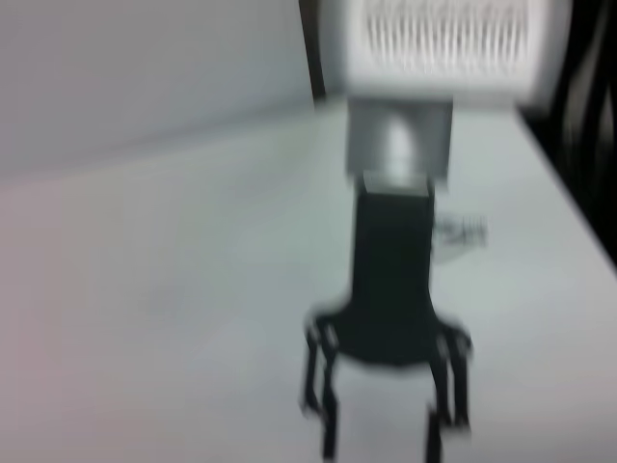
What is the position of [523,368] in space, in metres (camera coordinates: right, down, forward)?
(0.158, 0.097, 0.423)

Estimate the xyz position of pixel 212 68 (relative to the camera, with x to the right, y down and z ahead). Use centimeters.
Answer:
(-9.2, -17.1, 61.0)

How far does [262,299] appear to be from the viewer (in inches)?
19.23

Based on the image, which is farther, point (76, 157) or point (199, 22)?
point (76, 157)

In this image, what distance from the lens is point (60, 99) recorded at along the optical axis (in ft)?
1.958

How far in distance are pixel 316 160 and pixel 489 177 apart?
16.2 centimetres

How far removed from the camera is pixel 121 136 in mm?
637

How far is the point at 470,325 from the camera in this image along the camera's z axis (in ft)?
1.470

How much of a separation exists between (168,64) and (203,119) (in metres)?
0.070

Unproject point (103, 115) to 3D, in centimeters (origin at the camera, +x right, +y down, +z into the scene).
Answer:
(-20.9, -12.5, 62.3)

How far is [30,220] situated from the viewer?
0.580m

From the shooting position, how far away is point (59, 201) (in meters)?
0.591

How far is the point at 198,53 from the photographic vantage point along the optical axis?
592 mm

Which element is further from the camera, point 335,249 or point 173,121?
point 173,121

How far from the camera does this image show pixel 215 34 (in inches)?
22.81

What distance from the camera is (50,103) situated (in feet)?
1.960

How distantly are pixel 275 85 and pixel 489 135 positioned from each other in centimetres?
23.3

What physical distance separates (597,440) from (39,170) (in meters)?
0.562

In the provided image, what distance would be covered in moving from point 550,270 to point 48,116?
0.501 meters

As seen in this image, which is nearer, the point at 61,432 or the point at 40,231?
the point at 61,432

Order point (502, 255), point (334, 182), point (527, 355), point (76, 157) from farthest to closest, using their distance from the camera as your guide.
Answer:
point (76, 157) → point (334, 182) → point (502, 255) → point (527, 355)

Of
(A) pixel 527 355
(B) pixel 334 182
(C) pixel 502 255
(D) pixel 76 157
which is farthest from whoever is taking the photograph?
(D) pixel 76 157
